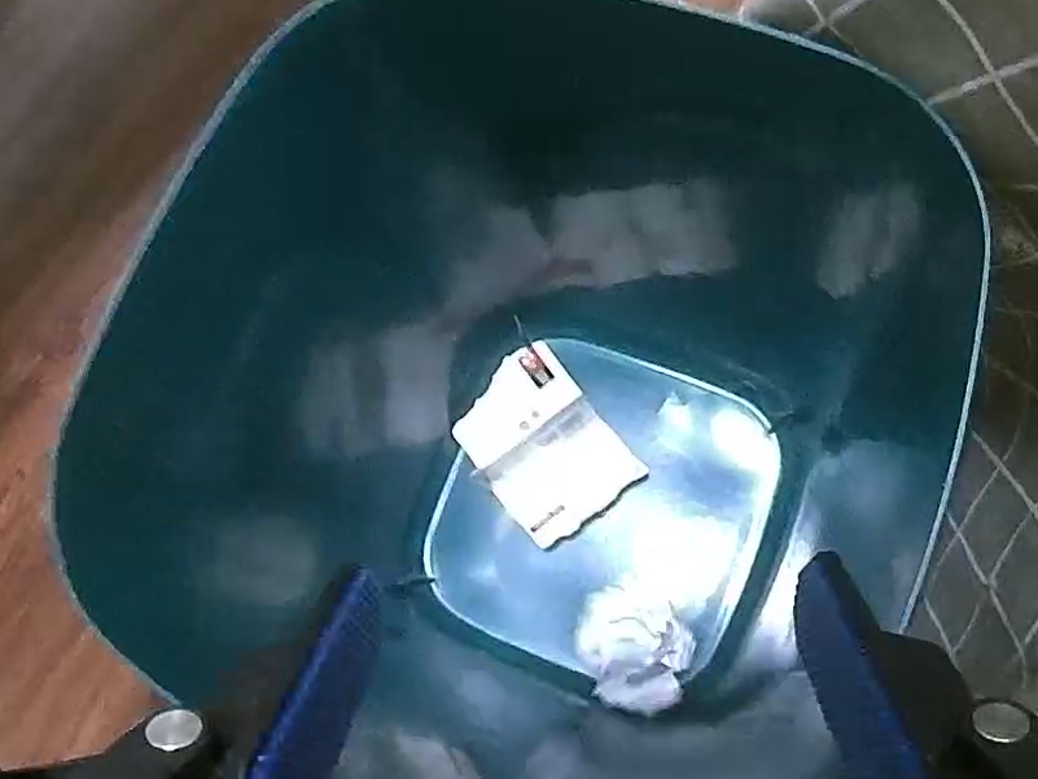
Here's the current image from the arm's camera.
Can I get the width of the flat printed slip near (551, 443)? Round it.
about 10 centimetres
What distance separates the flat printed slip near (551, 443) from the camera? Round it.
about 44 centimetres
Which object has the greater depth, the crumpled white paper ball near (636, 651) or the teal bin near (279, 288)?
the crumpled white paper ball
